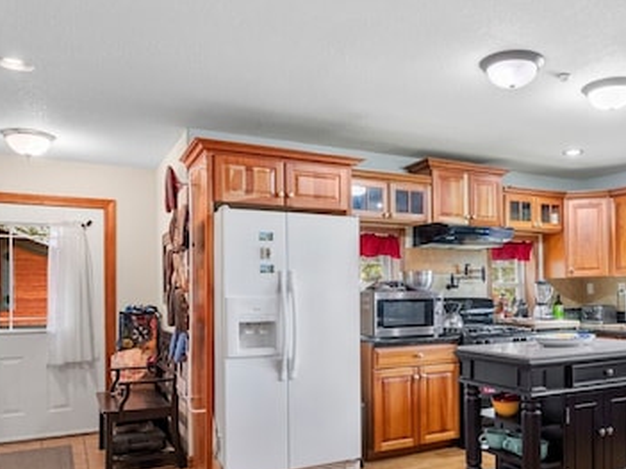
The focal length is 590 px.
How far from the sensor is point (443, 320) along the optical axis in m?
4.77

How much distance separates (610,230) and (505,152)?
141cm

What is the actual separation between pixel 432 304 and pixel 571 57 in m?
2.21

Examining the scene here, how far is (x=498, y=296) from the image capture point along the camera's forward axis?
5.76 m

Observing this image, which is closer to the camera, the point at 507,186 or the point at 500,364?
the point at 500,364

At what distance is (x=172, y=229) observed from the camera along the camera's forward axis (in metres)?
4.92

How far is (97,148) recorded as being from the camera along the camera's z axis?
5275 millimetres

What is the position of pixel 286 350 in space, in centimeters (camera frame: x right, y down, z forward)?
(-16, 74, 374)

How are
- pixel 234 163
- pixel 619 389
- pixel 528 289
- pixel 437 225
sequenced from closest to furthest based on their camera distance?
pixel 619 389 → pixel 234 163 → pixel 437 225 → pixel 528 289

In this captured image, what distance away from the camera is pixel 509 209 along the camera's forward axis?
544cm

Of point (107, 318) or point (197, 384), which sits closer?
point (197, 384)

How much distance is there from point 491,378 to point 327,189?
72.7 inches

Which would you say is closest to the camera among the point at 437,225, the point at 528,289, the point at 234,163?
the point at 234,163

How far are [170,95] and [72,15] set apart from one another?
104 centimetres

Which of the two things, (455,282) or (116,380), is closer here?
(116,380)

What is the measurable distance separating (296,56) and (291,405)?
6.92ft

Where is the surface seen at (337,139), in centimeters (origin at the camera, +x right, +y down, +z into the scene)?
(22, -74, 481)

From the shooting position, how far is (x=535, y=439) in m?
2.67

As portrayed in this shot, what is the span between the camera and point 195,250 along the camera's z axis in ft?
13.7

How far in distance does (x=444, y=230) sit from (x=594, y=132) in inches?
55.4

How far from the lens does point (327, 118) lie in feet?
13.8

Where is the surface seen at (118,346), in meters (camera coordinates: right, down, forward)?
(-1.68, 1.01, 5.45)

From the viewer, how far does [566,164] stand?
5.55 meters
